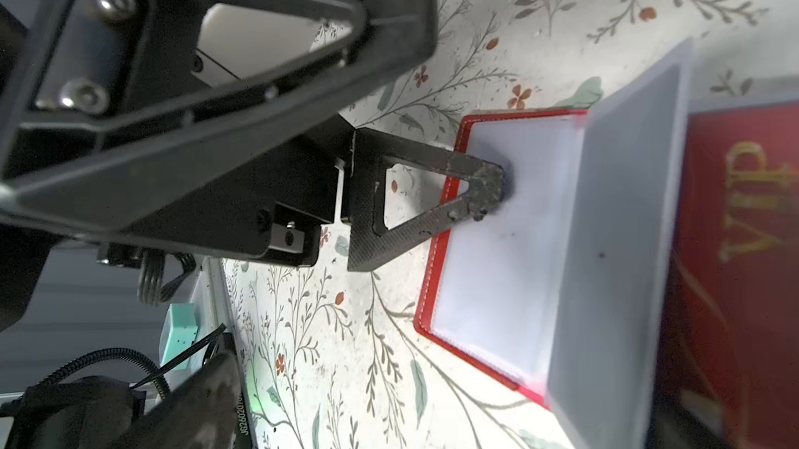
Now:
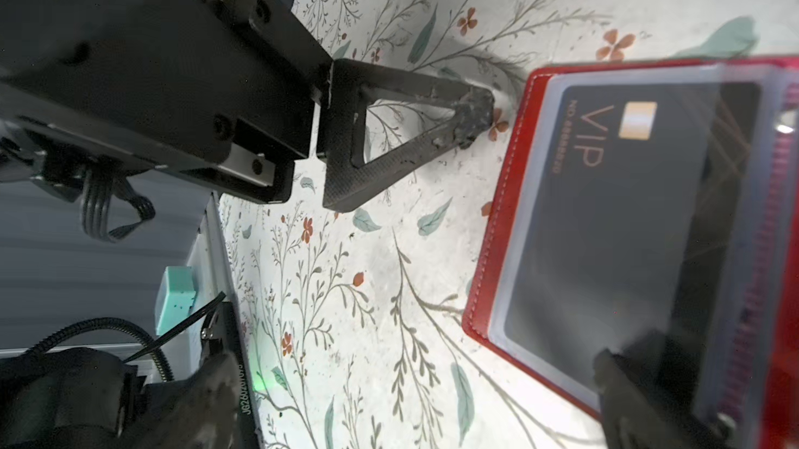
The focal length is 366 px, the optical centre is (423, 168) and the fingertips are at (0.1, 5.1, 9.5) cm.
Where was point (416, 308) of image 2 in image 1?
[384, 317]
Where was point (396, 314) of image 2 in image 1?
[369, 324]
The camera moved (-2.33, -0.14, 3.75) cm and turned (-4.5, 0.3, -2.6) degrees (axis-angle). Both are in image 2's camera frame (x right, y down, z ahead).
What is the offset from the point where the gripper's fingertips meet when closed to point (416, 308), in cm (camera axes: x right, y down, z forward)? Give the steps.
In image 1: (384, 317)
Lens distortion: small
With the camera's turn undone = (384, 317) rotated by (4.5, -0.3, 2.6) degrees = (377, 283)
Disparity in x = 377 - 416 = -39 px
Pixels from centre = 377 - 423 = -46 px
Depth = (focal length * move right - pixels from centre * move ahead) / disparity = (366 * (-2.33) - (-46) * 3.75) / (-39) = (-852.78 - (-172.5)) / (-39) = -680.28 / (-39) = 17.4 cm
Right of the camera: about -0.3 cm
Down from the camera: about 6.2 cm
From the fingertips = (right, down, depth) - fingertips = (-0.3, 6.2, 17.4) - (0.1, 5.1, 9.5) = (-0.4, 1.1, 7.9) cm
Between the fingers? no
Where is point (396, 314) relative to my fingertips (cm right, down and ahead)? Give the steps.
In image 1: (369, 324)
Lens distortion: small
With the camera's turn undone = (369, 324) rotated by (4.5, -0.3, 2.6) degrees = (362, 289)
Disparity in x = 362 - 396 = -34 px
Pixels from centre = 362 - 423 = -61 px
Depth = (focal length * move right - pixels from centre * move ahead) / disparity = (366 * (-2.33) - (-61) * 3.75) / (-34) = (-852.78 - (-228.75)) / (-34) = -624.03 / (-34) = 18.4 cm
Right of the camera: about -1.3 cm
Down from the camera: about 6.8 cm
From the fingertips = (right, down, depth) - fingertips = (-1.3, 6.8, 18.4) - (0.1, 5.1, 9.5) = (-1.4, 1.7, 8.9) cm
Between the fingers? no
